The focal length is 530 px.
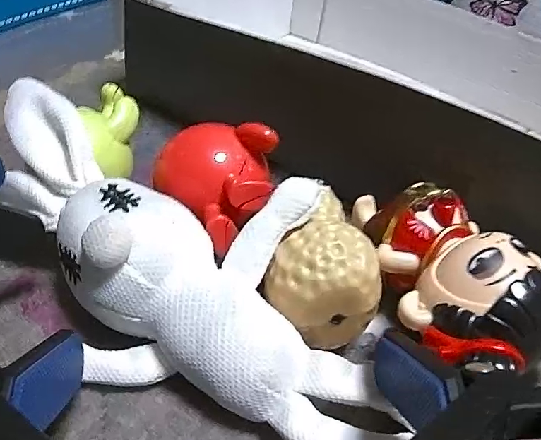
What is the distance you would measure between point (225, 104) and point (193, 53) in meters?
0.035

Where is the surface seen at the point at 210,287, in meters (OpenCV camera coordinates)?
(-0.018, 0.020, 0.152)

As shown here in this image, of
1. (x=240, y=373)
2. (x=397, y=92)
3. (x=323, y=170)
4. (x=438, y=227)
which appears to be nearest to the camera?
(x=240, y=373)

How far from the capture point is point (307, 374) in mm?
150

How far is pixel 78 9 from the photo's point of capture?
507mm

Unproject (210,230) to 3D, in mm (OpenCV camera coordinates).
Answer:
(-22, 4, 188)

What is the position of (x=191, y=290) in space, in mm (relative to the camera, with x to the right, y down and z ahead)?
(-23, 21, 152)

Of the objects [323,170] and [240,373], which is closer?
[240,373]

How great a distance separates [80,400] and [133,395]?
0.018 meters

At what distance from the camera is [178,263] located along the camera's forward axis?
0.155m

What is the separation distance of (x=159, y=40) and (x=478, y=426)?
28.5cm

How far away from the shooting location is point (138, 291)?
0.503 feet

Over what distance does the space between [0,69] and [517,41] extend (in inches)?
15.95

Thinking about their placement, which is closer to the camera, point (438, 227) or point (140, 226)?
point (140, 226)

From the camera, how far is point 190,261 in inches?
6.12

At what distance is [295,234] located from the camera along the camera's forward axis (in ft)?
0.547

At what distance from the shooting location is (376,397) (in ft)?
0.482

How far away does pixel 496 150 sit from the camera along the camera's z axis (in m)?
0.203

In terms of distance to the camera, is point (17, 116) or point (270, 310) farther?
point (17, 116)

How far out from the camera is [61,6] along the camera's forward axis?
49.7 cm

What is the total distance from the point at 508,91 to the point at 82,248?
33.6cm

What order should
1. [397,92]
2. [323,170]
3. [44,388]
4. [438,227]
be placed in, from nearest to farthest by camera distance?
[44,388] < [438,227] < [397,92] < [323,170]

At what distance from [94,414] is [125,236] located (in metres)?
0.063
